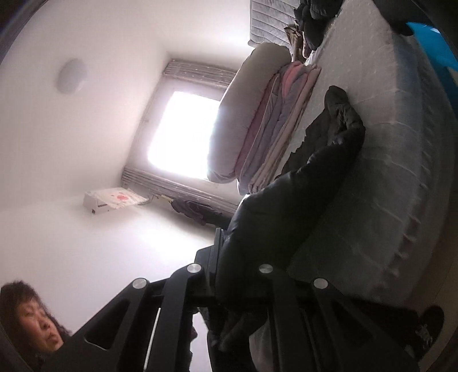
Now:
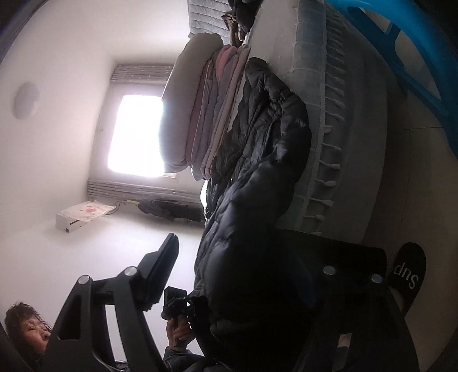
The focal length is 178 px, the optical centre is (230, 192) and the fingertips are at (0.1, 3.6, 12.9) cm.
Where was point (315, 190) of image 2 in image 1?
[391, 260]
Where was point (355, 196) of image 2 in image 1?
[415, 266]
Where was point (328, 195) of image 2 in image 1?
[397, 264]
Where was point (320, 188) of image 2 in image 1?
[394, 258]
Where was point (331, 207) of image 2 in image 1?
[396, 276]
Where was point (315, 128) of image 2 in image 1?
[407, 198]
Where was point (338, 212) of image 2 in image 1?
[399, 281]
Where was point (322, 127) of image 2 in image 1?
[412, 199]
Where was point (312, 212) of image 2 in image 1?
[381, 280]
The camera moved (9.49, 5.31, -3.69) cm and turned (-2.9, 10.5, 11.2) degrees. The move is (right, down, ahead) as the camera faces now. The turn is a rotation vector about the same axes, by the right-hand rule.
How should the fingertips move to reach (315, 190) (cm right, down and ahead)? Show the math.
Match in image 1: (391, 260)
Lens distortion: too large to triangulate
Depth ≈ 25.2 cm
Right of the camera ≈ 13.1 cm
Down from the camera ≈ -0.3 cm
From the fingertips = (right, down, depth) − fingertips = (13.1, -0.3, 25.2) − (0.1, 3.6, 12.9) = (13.0, -3.9, 12.3) cm
Between the fingers? no
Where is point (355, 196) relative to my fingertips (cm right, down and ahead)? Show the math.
Match in image 1: (415, 266)
Lens distortion: too large to triangulate
Depth ≈ 26.8 cm
Right of the camera ≈ 23.1 cm
Down from the camera ≈ 0.8 cm
From the fingertips = (right, down, depth) − fingertips = (23.1, 0.8, 26.8) − (0.1, 3.6, 12.9) = (23.0, -2.8, 13.9) cm
Between the fingers? no
